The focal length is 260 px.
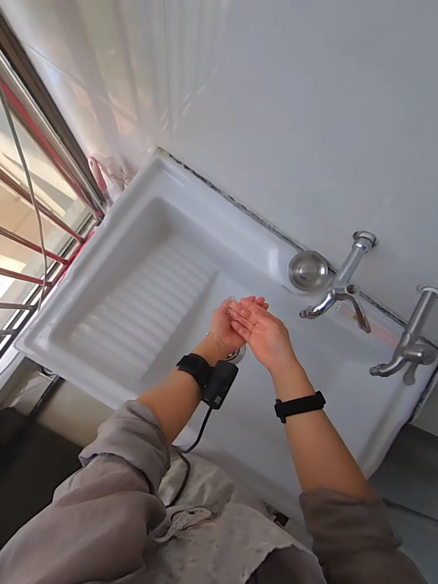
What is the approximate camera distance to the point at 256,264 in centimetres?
60.7

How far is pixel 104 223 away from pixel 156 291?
20.1cm

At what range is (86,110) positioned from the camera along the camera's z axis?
0.754 meters

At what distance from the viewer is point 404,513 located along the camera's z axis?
601 mm

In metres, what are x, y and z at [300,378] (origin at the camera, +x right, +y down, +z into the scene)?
(0.128, 0.138, 0.399)

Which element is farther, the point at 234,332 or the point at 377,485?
the point at 377,485

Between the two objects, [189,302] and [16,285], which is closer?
[189,302]

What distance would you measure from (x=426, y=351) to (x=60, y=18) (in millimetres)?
909

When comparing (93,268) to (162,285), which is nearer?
(93,268)

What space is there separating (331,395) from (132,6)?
105.6 centimetres

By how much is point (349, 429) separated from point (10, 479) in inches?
56.38

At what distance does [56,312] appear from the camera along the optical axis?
52.5 cm

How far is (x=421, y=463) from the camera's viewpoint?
72.6 centimetres

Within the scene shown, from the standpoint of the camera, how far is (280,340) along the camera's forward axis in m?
0.414

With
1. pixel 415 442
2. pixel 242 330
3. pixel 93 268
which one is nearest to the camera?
pixel 242 330

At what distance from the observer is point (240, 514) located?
0.273 m

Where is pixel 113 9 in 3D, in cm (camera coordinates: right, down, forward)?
(-23.0, -60.7, 58.4)

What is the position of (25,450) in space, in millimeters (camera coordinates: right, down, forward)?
(-923, 758, 1158)

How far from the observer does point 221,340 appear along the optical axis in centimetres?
47.5

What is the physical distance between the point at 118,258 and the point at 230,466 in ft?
1.822

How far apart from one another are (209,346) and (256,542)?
0.277 meters

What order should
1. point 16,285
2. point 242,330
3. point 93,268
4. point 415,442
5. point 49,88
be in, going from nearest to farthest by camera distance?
point 242,330 → point 93,268 → point 49,88 → point 415,442 → point 16,285

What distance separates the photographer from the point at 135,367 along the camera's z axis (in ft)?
1.934
